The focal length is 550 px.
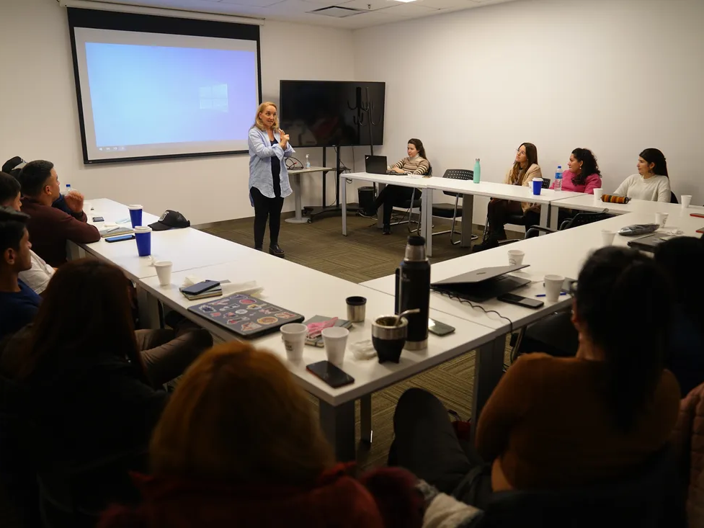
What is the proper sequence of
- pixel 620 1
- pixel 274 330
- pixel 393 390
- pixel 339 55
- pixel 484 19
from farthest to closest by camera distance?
pixel 339 55
pixel 484 19
pixel 620 1
pixel 393 390
pixel 274 330

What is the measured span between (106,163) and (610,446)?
6.08 m

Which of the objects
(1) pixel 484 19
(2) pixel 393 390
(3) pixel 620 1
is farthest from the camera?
(1) pixel 484 19

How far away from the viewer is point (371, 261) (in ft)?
17.2

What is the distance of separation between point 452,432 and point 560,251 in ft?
5.30

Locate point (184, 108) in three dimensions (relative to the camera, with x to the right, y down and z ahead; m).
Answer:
(-1.97, -1.83, 6.50)

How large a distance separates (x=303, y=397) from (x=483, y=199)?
620cm

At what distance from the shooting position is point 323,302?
2118mm

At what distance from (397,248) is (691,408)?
15.0 ft

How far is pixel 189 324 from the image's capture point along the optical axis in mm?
2330

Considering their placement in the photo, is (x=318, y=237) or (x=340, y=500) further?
(x=318, y=237)

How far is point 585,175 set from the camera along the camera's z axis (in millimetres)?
5199

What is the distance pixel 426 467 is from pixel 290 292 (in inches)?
39.9

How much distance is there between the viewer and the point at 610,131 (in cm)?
544

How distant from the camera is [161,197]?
6.51 meters

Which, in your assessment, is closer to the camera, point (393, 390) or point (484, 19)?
point (393, 390)

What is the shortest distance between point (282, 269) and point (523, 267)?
107 cm

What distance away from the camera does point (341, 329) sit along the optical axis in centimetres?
160

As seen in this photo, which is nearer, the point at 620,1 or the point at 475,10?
the point at 620,1

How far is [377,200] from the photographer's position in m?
6.57

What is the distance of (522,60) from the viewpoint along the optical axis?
6004mm

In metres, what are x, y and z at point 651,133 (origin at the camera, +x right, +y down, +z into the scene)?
(2.78, -1.21, 5.19)

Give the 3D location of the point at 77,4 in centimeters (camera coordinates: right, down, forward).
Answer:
(-274, -259, 550)
